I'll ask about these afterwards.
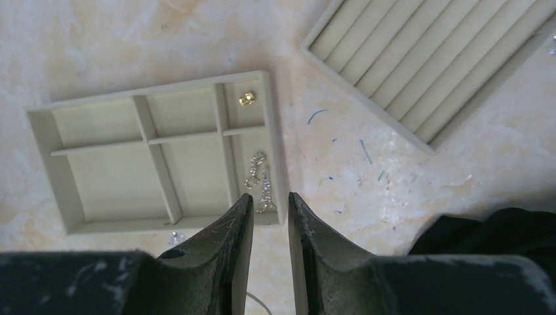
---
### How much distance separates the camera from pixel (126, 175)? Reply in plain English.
11.4 inches.

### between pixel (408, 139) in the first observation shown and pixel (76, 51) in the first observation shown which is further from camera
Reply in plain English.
It would be pixel (76, 51) in the first observation shown.

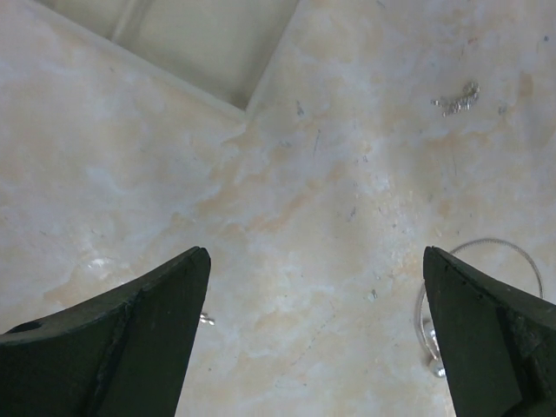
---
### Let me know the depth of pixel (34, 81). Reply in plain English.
Pixel (34, 81) sits about 9.4 inches away.

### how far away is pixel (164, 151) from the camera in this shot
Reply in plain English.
Roughly 9.8 inches from the viewpoint.

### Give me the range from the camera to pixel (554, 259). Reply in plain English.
Looks like 11.3 inches.

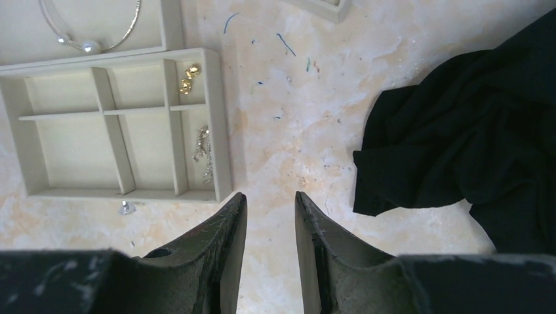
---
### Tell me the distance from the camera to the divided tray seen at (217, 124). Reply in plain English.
Approximately 9.8 inches.

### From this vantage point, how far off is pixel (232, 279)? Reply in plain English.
Around 3.8 inches.

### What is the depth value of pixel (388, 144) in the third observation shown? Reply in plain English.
About 8.6 inches from the camera.

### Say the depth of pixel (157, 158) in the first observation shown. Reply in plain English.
About 10.6 inches.

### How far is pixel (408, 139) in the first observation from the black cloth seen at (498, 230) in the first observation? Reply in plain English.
Estimated: 4.1 inches.

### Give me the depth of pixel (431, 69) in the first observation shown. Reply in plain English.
Roughly 8.4 inches.

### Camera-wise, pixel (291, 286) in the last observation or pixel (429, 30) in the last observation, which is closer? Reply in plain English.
The nearer one is pixel (429, 30) in the last observation.

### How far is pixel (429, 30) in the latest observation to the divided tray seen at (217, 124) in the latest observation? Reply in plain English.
I'd say 7.3 inches.

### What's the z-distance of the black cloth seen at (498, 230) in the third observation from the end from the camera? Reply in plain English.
It's 9.0 inches away.

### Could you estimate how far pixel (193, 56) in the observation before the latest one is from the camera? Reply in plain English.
I'd say 9.5 inches.

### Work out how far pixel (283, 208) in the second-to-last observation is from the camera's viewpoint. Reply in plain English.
10.2 inches, roughly.

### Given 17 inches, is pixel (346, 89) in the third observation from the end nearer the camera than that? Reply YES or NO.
YES

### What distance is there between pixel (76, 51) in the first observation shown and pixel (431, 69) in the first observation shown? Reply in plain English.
My estimate is 12.4 inches.

